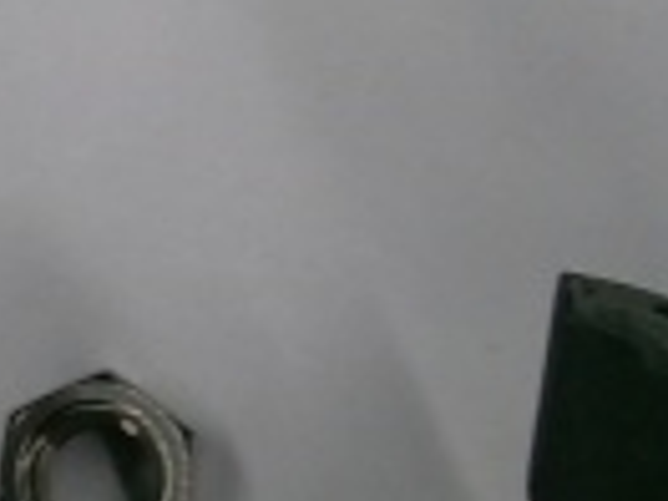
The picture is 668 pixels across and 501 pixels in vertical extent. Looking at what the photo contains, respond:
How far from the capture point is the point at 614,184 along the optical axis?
0.138 m

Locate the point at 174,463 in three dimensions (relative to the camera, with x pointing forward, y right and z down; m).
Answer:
(0.114, -0.017, 0.022)

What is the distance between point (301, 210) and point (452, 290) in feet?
0.065

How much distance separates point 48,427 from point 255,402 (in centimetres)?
2.4

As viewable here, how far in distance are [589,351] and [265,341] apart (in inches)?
1.75

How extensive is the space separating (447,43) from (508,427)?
1.85 inches

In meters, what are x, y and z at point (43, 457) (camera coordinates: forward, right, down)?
(0.118, -0.032, 0.023)

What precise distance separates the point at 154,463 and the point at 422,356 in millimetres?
34

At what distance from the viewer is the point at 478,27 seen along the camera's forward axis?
14.2cm

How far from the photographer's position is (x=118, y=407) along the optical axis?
0.379ft

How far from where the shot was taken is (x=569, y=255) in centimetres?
13.5

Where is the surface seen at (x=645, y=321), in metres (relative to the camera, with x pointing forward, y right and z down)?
(0.091, 0.023, 0.005)

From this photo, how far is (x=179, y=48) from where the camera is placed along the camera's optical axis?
0.137 meters

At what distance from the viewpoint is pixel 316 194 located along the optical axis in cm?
13.4

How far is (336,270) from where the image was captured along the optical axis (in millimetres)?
131

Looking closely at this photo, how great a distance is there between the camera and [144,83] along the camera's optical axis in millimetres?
135

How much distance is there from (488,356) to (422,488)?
17 mm

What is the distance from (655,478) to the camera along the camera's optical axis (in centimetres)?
8.6
